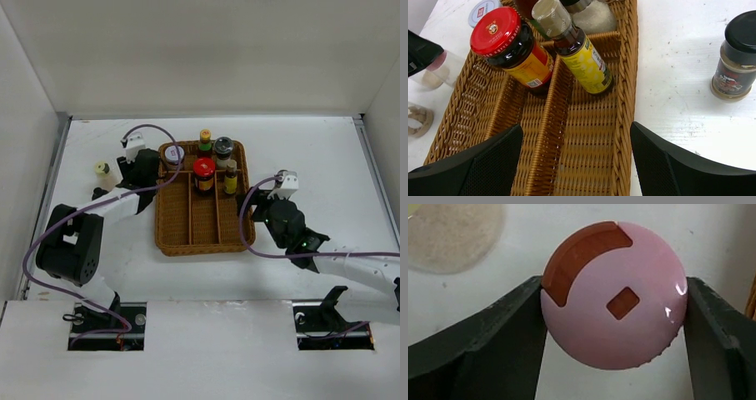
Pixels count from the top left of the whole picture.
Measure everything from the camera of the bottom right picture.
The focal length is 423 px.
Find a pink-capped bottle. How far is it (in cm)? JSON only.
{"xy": [612, 295], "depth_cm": 12.8}
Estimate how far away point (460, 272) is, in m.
0.24
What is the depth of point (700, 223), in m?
0.25
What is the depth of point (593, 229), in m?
0.14
